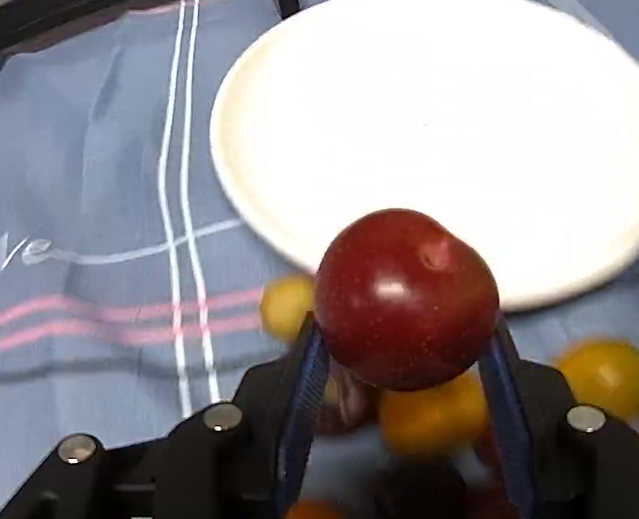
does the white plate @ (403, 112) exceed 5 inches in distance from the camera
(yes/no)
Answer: Yes
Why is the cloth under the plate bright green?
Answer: The cloth isn't green; it's blue with white and pink lines.
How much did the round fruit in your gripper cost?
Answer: I can't tell from the photo what the fruit cost.
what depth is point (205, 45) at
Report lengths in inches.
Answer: 14.2 inches
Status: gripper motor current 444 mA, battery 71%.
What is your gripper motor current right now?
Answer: My gripper motor current is 444 mA.
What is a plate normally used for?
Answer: A plate is normally used for holding or serving food.
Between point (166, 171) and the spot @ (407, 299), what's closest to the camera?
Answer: The spot @ (407, 299)
